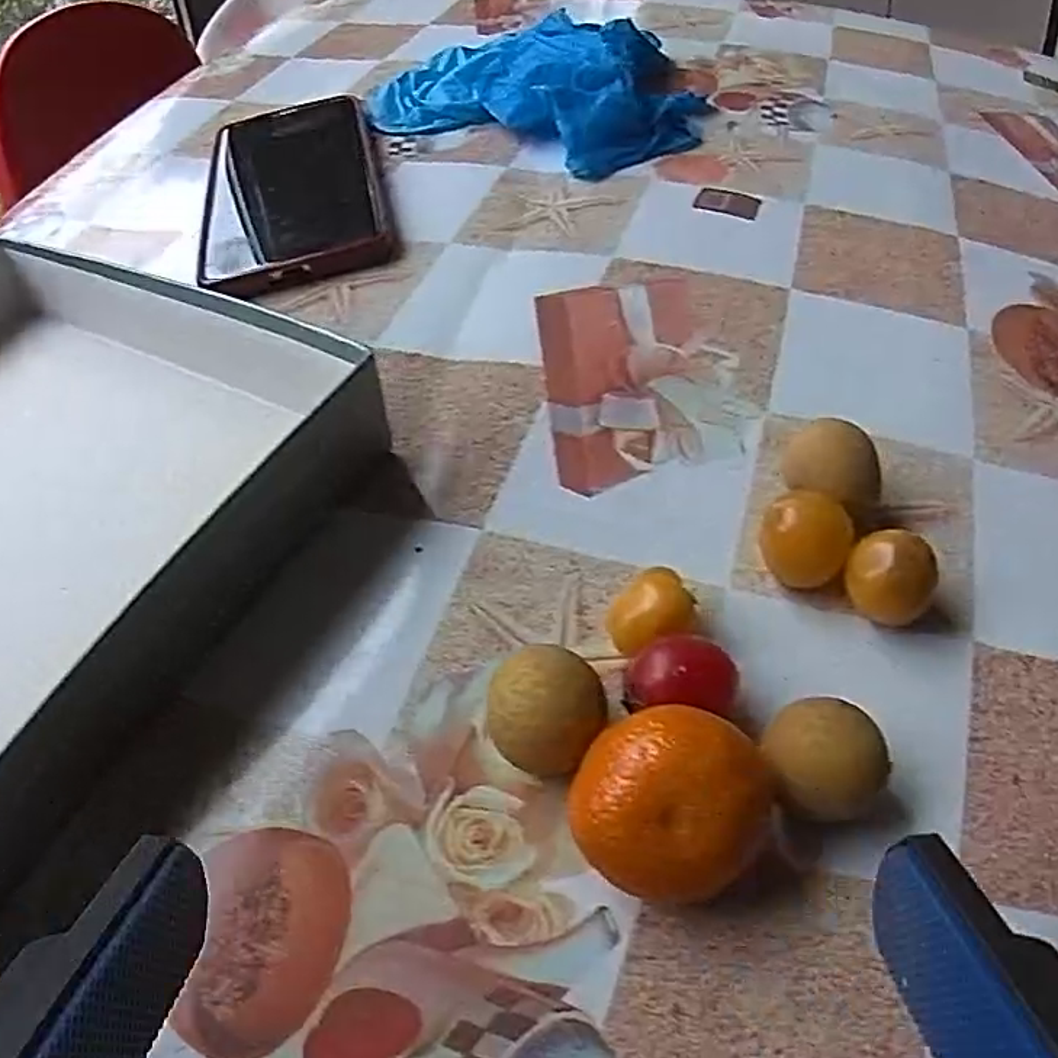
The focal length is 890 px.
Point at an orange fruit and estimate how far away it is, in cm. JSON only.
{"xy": [668, 801], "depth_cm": 15.2}
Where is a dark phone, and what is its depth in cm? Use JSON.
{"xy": [305, 185], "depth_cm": 33.6}
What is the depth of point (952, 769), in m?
0.18
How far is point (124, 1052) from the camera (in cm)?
7.9
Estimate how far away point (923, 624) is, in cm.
20.4
